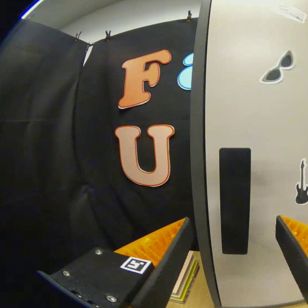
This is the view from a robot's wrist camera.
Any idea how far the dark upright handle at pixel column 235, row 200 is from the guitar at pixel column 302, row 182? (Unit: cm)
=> 7.8
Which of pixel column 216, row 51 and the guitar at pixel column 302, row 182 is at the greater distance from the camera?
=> pixel column 216, row 51
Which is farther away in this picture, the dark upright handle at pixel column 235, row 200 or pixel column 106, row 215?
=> pixel column 106, row 215
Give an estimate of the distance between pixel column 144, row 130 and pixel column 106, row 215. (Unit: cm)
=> 61.1
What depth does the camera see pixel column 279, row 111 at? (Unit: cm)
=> 14.4
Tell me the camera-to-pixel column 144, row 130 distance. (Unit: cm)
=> 82.8
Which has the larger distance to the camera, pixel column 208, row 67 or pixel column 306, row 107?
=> pixel column 208, row 67
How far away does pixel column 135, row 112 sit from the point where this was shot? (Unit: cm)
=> 84.4
